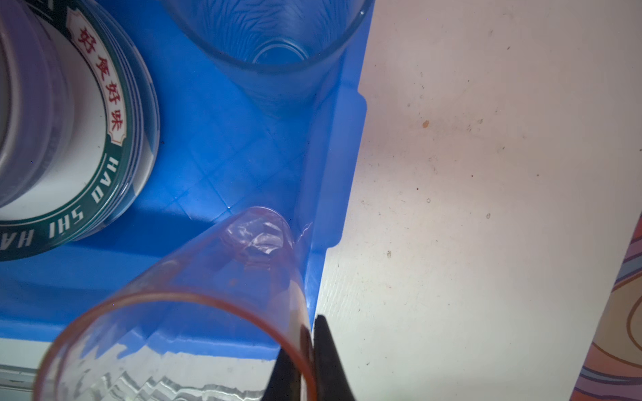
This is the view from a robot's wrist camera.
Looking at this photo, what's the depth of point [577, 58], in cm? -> Close to 26.6 centimeters.
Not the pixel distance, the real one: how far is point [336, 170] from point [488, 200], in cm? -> Just about 22.5 centimeters.
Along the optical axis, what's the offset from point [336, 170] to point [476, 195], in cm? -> About 12.9 centimeters further away.
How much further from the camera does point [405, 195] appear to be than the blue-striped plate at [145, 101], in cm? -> 8.1 centimeters farther.
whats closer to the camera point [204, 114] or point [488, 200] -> Point [204, 114], I think.
